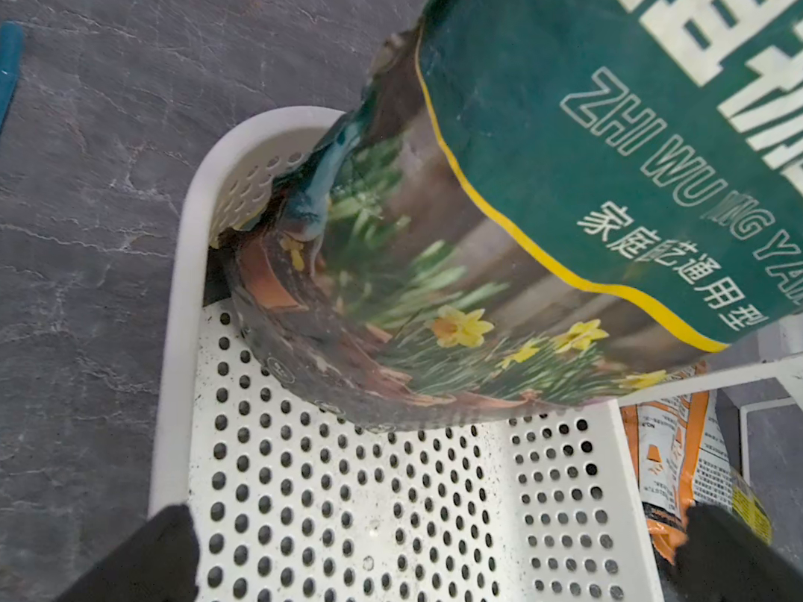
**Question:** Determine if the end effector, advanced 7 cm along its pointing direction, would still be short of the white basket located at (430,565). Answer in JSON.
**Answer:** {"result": true}

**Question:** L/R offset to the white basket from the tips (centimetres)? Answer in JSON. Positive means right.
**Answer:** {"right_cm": -0.2}

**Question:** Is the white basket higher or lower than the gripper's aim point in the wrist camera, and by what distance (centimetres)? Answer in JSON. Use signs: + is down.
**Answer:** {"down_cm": 18.5}

